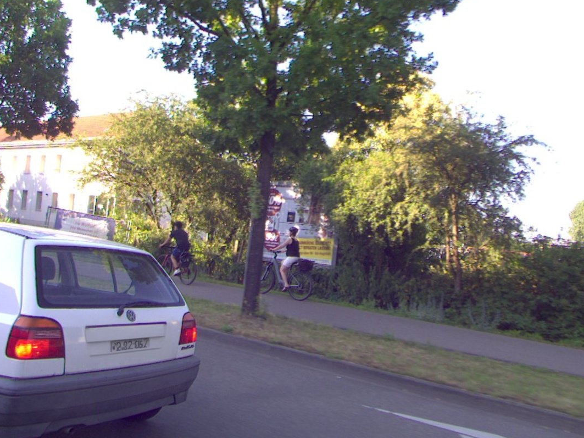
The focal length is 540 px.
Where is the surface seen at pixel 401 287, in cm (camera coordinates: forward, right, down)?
(1610, 328, 198)

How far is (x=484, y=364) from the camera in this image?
27.7 ft

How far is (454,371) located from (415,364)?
0.56 m

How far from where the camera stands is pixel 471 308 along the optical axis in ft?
47.5

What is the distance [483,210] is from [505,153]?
5.63ft

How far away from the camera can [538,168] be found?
14335mm

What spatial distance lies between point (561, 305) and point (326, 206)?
6.93 meters

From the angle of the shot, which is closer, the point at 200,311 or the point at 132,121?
the point at 200,311

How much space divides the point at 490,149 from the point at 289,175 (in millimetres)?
8091

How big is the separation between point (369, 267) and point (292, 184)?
4013mm

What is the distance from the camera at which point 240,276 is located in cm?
2023

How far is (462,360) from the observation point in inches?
339

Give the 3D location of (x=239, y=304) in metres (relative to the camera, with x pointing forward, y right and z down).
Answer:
(12.19, -1.19, 1.87)

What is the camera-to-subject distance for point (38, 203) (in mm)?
53689

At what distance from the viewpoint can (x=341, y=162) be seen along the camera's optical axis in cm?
1854

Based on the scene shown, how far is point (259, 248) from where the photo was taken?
32.4 ft

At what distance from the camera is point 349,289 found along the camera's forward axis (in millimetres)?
16431

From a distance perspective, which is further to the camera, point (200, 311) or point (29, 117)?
point (29, 117)

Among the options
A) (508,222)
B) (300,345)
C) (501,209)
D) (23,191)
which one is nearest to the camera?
(300,345)

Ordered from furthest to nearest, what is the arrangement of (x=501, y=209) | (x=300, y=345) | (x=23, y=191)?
(x=23, y=191) → (x=501, y=209) → (x=300, y=345)

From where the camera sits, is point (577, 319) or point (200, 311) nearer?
point (200, 311)

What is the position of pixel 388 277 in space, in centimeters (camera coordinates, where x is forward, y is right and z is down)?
(1647, 297, 171)

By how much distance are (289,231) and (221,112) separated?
33.4 ft
